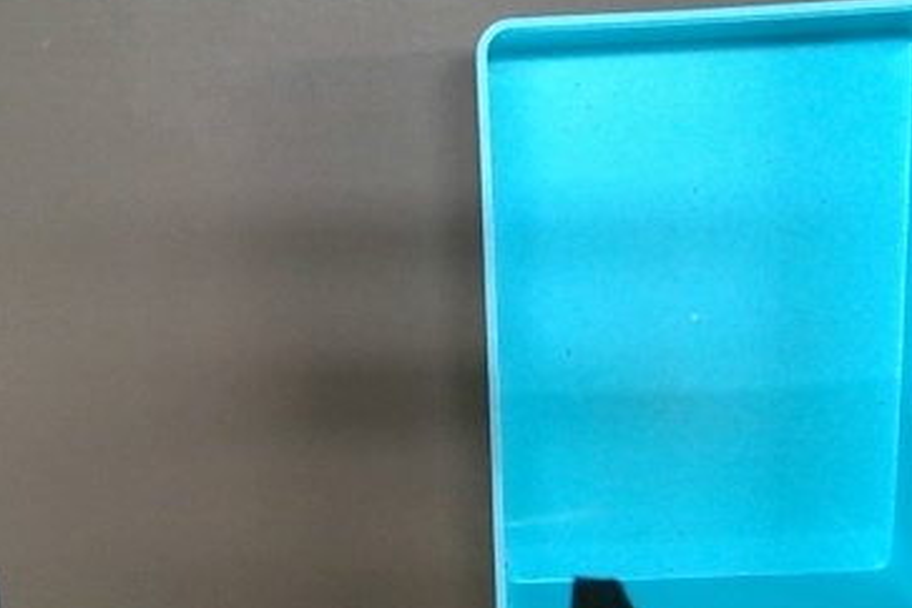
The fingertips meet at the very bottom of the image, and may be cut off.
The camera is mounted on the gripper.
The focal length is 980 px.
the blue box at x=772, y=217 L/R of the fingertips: Right.
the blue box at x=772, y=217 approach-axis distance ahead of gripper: 35.2 centimeters.
